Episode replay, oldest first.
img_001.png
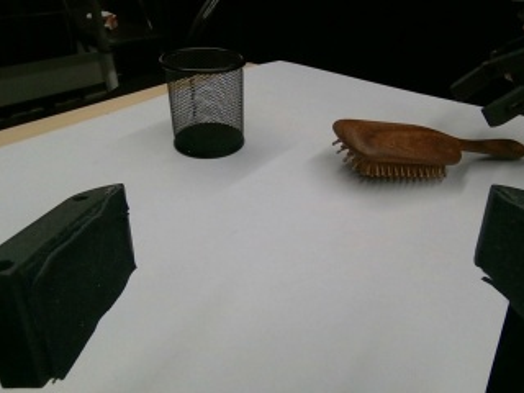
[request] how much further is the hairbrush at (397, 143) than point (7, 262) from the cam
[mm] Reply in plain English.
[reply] The hairbrush at (397, 143) is more remote from the camera than point (7, 262) by 278 mm.
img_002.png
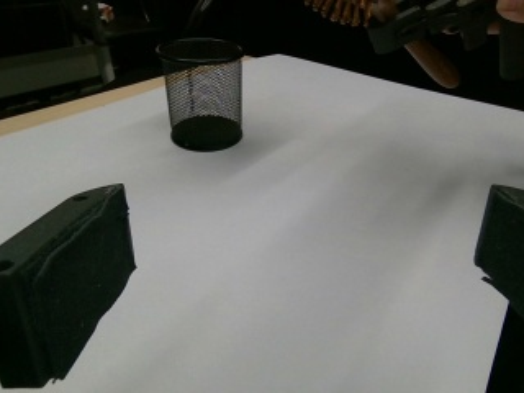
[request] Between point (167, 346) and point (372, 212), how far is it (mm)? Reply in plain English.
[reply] As the crow flies, point (372, 212) to point (167, 346) is 200 mm.
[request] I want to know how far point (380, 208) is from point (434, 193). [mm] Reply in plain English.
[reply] A string stretched from point (380, 208) to point (434, 193) would measure 66 mm.
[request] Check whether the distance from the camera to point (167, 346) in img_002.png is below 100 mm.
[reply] No
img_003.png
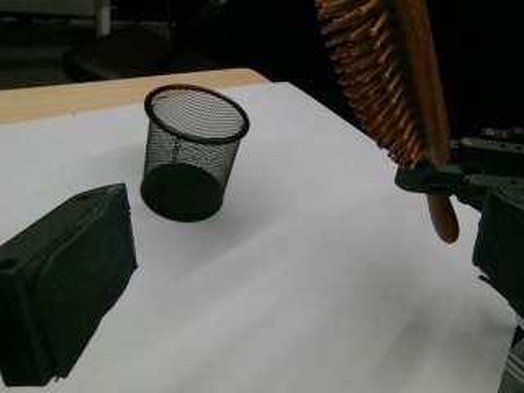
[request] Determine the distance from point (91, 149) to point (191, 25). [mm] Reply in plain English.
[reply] Taking depth into account, point (91, 149) and point (191, 25) are 504 mm apart.
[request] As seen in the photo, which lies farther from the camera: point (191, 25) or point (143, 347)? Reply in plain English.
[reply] In this photo, of point (191, 25) and point (143, 347), the more distant one is point (191, 25).
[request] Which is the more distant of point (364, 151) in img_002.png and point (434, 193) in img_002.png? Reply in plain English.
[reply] For point (364, 151) in img_002.png versus point (434, 193) in img_002.png, the deeper object is point (364, 151) in img_002.png.
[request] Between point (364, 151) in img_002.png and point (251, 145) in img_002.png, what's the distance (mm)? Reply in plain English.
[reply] In the real scene, point (364, 151) in img_002.png and point (251, 145) in img_002.png are separated by 131 mm, point to point.
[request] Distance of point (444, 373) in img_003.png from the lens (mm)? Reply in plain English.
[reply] The distance from the camera to point (444, 373) in img_003.png is 300 mm.
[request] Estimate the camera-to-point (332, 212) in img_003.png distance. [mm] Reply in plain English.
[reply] The z-distance from the camera to point (332, 212) in img_003.png is 421 mm.
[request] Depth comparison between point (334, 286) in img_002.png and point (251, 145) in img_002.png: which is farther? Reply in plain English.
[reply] Between point (334, 286) in img_002.png and point (251, 145) in img_002.png, the object deeper in the scene is point (251, 145) in img_002.png.
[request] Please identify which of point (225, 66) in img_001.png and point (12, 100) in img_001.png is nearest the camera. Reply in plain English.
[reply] From the camera's viewpoint, the closer of point (225, 66) in img_001.png and point (12, 100) in img_001.png is point (225, 66) in img_001.png.
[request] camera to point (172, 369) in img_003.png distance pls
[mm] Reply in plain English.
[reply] In camera coordinates, point (172, 369) in img_003.png has a depth of 243 mm.
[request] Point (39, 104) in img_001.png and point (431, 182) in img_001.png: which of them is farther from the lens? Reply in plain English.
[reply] Given point (39, 104) in img_001.png and point (431, 182) in img_001.png, the farther one from the lens is point (39, 104) in img_001.png.
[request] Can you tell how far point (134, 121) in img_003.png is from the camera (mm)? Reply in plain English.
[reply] Point (134, 121) in img_003.png is at a depth of 439 mm.
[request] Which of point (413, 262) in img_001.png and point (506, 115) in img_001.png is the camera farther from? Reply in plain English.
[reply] Of the pair point (413, 262) in img_001.png and point (506, 115) in img_001.png, the one farther out is point (506, 115) in img_001.png.
